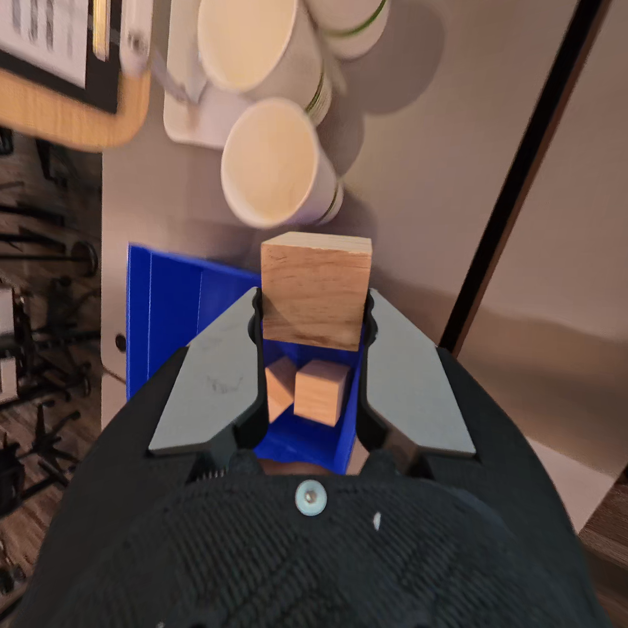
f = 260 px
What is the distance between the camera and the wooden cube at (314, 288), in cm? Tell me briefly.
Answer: The wooden cube at (314, 288) sits 12.3 cm from the camera.
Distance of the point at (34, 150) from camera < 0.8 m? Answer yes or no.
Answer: no
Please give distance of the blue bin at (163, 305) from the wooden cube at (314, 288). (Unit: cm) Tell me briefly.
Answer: The distance from the blue bin at (163, 305) to the wooden cube at (314, 288) is 30.9 cm.
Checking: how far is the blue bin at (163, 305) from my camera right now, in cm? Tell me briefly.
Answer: From where the picture was taken, the blue bin at (163, 305) is about 35.5 cm away.
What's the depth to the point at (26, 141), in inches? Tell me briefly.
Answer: The z-distance from the camera to the point at (26, 141) is 70.5 in.
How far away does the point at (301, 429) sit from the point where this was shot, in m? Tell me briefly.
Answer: Measured from the camera, the point at (301, 429) is 0.352 m away.
